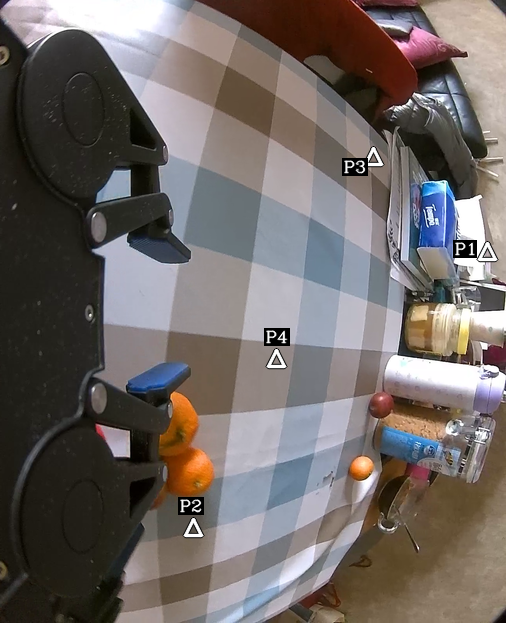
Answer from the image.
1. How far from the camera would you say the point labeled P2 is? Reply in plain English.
216mm or so.
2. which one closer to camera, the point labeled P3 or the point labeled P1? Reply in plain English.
The closer one is the point labeled P3.
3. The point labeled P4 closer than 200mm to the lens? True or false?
false
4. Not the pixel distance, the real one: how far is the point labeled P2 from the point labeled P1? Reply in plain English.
About 1631mm, straight-line.
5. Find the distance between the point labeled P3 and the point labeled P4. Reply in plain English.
Looks like 346mm.
